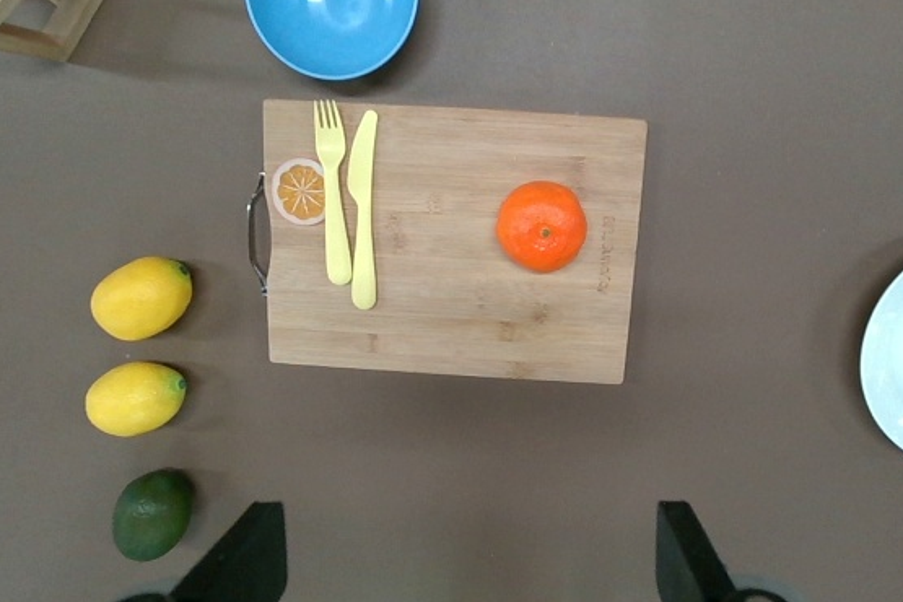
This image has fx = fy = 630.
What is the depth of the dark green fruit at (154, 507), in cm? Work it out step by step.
Actual size ≈ 7.7 cm
Edge pixels: (154, 471), (154, 558)
Apparent size = 558 - 471 = 87 px
Depth = focal length · actual size / apparent size = 630 · 7.7 / 87 = 55.8 cm
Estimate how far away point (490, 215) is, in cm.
55.3
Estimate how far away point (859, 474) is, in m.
0.606
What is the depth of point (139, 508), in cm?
56.1
